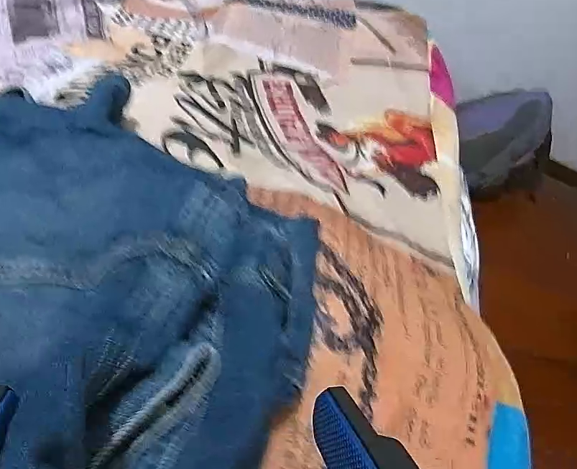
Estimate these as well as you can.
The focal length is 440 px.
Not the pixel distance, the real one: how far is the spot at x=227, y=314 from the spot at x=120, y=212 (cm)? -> Looks like 7.9 centimeters.
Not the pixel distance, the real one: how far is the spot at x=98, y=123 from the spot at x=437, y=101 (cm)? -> Looks like 54.5 centimeters.
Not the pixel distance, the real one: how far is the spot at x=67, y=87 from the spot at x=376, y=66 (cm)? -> Looks like 42.9 centimeters.
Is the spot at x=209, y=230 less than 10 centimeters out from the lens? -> no
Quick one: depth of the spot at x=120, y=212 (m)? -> Around 0.206 meters.
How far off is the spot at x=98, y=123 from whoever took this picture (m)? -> I'd say 0.254 meters.
